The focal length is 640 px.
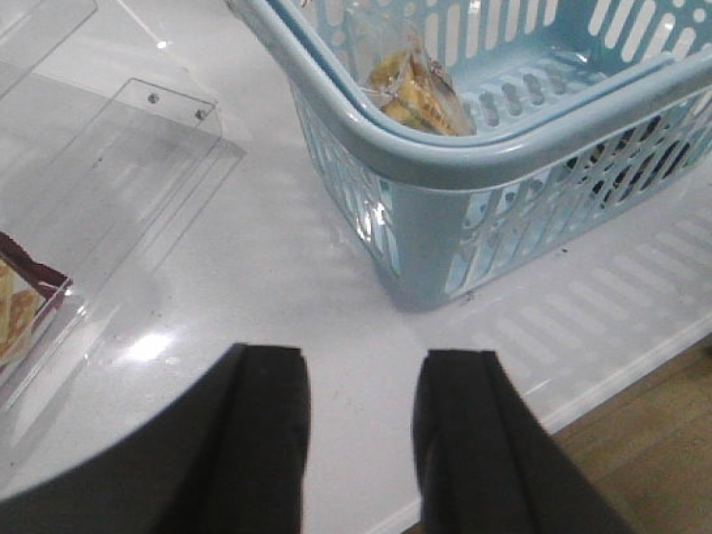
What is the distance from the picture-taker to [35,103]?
1.781 feet

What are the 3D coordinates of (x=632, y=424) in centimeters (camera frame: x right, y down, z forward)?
(51.0, 29.1, 119.3)

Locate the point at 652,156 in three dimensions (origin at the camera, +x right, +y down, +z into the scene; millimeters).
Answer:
(180, -68, 387)

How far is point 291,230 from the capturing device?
0.461 m

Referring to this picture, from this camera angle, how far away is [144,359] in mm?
414

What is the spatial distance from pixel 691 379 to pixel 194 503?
1.336 m

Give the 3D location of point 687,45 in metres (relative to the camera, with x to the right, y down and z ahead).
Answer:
(0.234, -0.156, 0.446)

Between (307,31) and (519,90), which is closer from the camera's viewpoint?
(307,31)

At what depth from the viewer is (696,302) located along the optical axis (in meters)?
0.417

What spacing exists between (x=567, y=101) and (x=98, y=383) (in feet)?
1.046

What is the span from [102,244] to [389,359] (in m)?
0.223

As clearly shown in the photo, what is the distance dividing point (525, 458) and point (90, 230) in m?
0.444

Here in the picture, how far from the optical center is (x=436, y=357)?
111mm

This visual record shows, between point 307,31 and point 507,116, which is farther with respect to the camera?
point 507,116

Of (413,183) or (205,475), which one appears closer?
(205,475)

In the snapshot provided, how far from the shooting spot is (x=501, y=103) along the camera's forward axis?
509 millimetres

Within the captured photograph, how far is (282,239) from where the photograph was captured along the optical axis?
456mm

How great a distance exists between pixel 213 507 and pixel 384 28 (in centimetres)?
41.7

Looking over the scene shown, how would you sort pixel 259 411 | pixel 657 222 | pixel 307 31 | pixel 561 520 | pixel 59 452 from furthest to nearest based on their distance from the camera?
1. pixel 657 222
2. pixel 59 452
3. pixel 307 31
4. pixel 259 411
5. pixel 561 520

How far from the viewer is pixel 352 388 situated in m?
0.397

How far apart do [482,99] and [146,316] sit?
0.305m

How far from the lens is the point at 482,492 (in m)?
0.078

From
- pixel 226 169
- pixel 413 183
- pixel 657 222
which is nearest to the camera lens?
pixel 413 183
